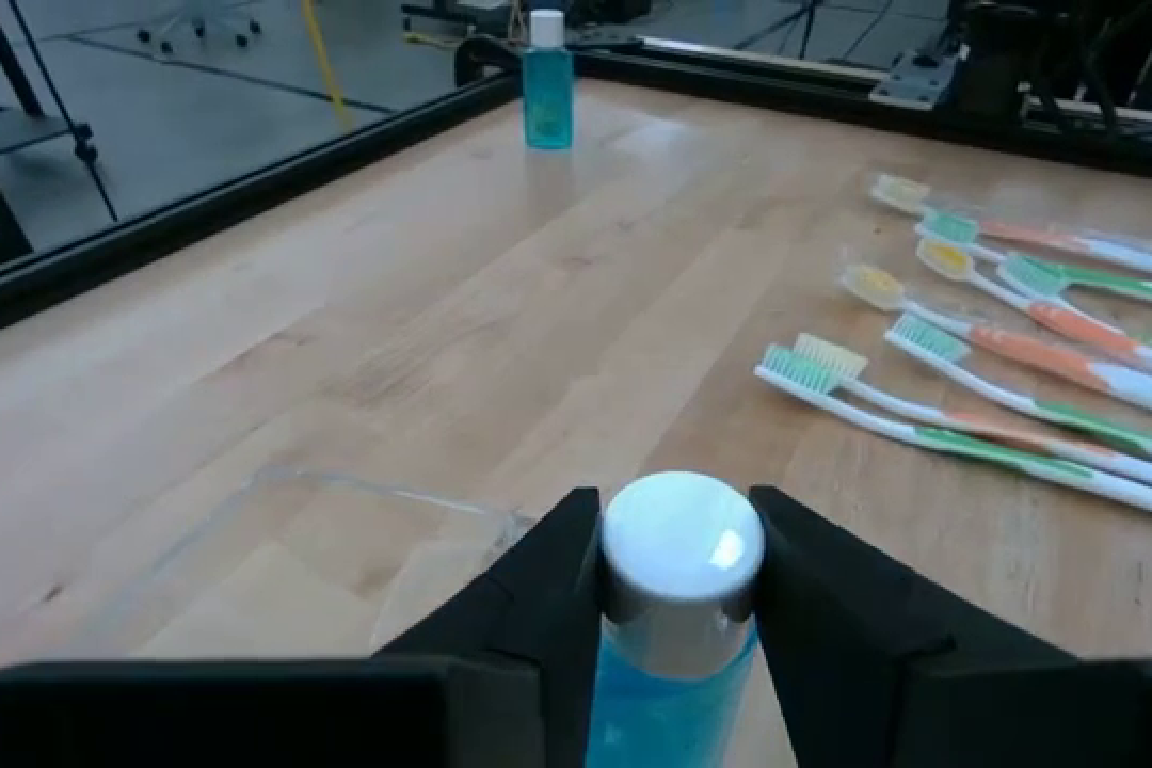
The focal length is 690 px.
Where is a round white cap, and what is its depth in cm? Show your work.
Location: (681, 534)
Endpoints: (682, 472), (682, 677)
Size in pixels = 677 − 472 = 205 px
True size ≈ 2.8 cm
Distance from the camera = focal length × true size / size in pixels = 690 × 2.8 / 205 = 9.4 cm
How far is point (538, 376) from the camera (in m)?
0.300
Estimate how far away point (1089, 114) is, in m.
0.515
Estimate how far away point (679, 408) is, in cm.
28.5
